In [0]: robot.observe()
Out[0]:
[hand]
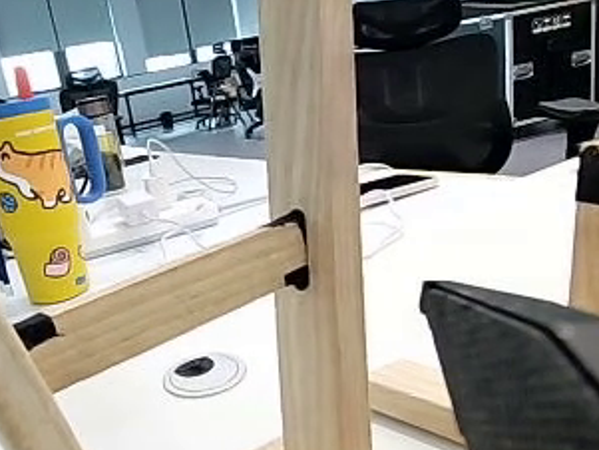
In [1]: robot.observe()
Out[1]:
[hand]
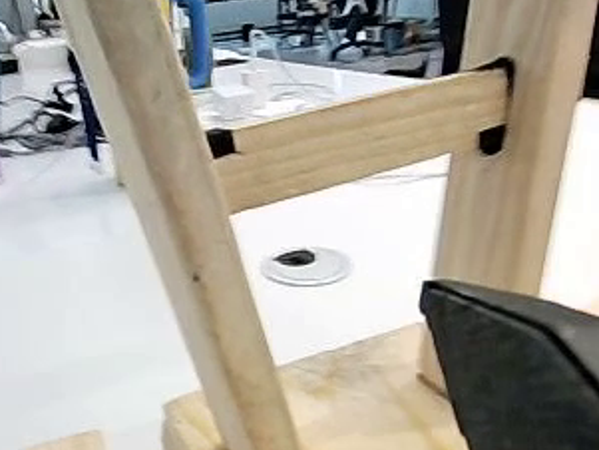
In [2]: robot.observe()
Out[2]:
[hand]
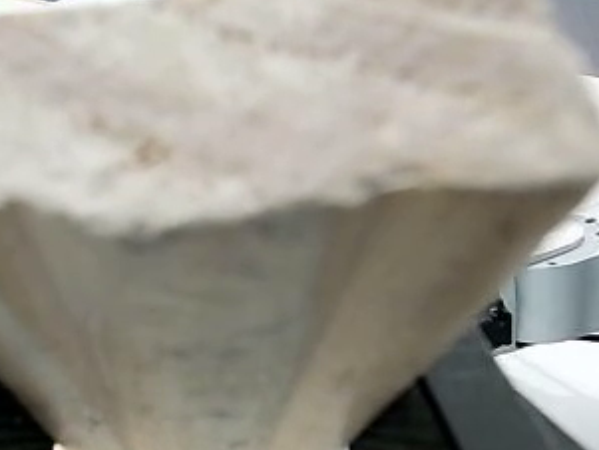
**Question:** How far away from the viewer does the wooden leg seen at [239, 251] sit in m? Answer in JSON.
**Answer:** {"estimate_m": 0.043}

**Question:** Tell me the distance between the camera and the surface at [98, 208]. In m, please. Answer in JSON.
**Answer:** {"estimate_m": 0.040}

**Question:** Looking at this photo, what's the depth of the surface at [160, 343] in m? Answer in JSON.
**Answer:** {"estimate_m": 0.052}

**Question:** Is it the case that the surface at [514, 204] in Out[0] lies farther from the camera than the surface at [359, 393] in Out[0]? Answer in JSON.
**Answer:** {"estimate": true}

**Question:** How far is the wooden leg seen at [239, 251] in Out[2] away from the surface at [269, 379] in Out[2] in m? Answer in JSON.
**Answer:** {"estimate_m": 0.020}

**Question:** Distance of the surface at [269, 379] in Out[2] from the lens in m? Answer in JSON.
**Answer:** {"estimate_m": 0.058}

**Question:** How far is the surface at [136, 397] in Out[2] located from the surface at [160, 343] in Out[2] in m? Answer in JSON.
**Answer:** {"estimate_m": 0.012}

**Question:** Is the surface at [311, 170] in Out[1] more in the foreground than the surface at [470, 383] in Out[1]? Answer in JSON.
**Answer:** {"estimate": false}

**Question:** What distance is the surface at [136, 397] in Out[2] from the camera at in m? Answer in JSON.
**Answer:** {"estimate_m": 0.060}

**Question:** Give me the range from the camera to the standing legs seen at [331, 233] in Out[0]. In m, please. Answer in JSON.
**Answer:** {"estimate_m": 0.229}

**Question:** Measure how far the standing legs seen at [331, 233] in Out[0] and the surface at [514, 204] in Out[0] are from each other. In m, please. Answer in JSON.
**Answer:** {"estimate_m": 0.508}

